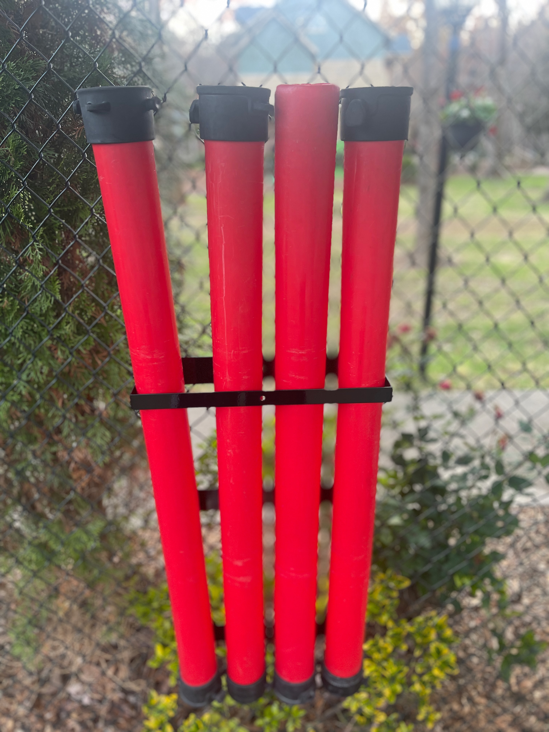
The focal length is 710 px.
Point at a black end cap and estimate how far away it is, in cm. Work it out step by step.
Pixel: (117, 113)
Opposite edges: (72, 110), (153, 116)
Apparent span = sqrt((153 - 72)**2 + (116 - 110)**2) = 81 px
Physical span ~ 10.6 cm
Depth = focal length * physical span / apparent span = 710 * 10.6 / 81 = 92.9 cm
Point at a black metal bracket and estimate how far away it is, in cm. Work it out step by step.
Pixel: (255, 398)
Opposite edges: (132, 392), (391, 394)
Apparent span = sqrt((391 - 132)**2 + (394 - 392)**2) = 259 px
Physical span ~ 40.5 cm
Depth = focal length * physical span / apparent span = 710 * 40.5 / 259 = 111.0 cm
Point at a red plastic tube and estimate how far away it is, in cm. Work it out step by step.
Pixel: (301, 361)
Opposite edges: (292, 699), (305, 84)
Apparent span = sqrt((305 - 292)**2 + (699 - 84)**2) = 615 px
Physical span ~ 93.4 cm
Depth = focal length * physical span / apparent span = 710 * 93.4 / 615 = 107.8 cm
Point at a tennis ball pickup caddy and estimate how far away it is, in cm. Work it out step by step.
Pixel: (245, 361)
Opposite edges: (254, 88), (285, 699)
Apparent span = sqrt((285 - 254)**2 + (699 - 88)**2) = 612 px
Physical span ~ 93.4 cm
Depth = focal length * physical span / apparent span = 710 * 93.4 / 612 = 108.4 cm
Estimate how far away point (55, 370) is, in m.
1.419
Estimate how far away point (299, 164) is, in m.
0.964
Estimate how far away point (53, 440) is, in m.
1.540
